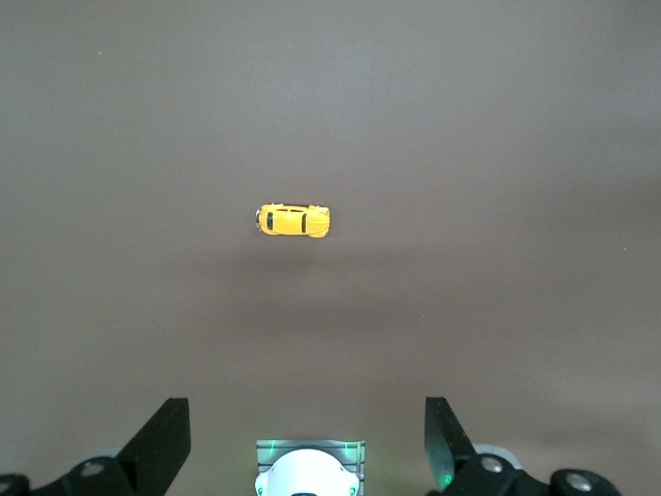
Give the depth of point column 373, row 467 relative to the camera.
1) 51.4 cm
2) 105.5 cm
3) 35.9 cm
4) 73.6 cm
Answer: 4
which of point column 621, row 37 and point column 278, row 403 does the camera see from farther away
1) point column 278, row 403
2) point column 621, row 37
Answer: 1
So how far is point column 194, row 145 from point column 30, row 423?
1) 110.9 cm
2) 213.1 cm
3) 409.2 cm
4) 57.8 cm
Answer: 4
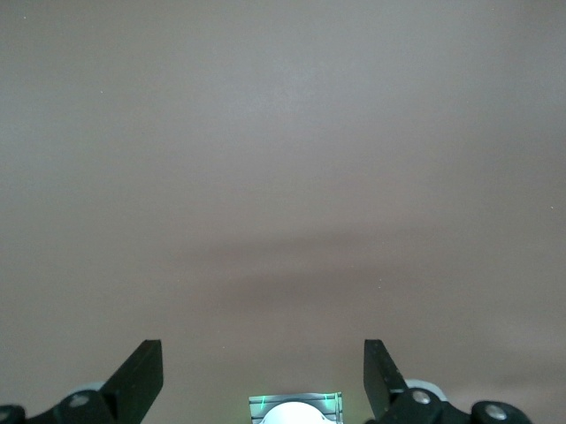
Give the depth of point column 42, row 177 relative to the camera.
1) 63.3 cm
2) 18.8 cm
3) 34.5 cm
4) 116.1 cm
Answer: 1
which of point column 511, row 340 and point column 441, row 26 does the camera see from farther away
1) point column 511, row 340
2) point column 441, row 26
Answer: 1
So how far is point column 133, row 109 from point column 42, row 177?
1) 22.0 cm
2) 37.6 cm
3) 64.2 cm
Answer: 1
